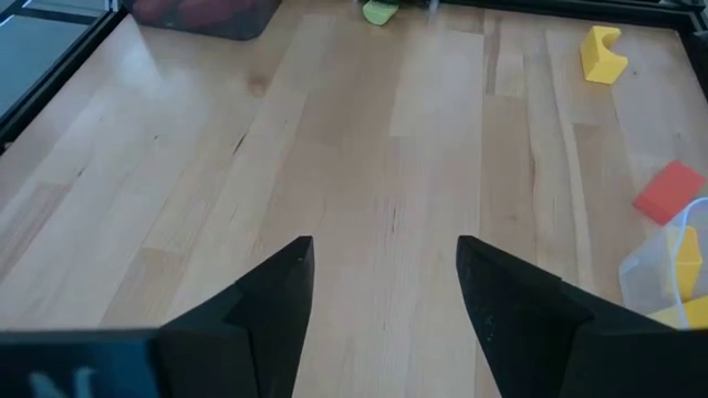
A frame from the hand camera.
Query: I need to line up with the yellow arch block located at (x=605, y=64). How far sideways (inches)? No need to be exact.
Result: 11 in right
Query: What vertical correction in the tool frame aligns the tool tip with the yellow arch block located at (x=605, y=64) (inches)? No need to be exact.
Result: 2 in up
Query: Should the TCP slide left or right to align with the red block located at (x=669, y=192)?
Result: Right
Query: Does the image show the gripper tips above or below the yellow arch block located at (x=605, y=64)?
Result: Below
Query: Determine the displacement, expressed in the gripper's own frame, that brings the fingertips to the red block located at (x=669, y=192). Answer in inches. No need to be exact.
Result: 11 in right; 2 in down; 8 in forward
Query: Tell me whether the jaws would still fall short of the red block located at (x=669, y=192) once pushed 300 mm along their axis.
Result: No
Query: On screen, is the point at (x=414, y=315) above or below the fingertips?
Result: Below
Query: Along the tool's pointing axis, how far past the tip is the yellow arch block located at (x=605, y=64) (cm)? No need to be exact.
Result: 33 cm
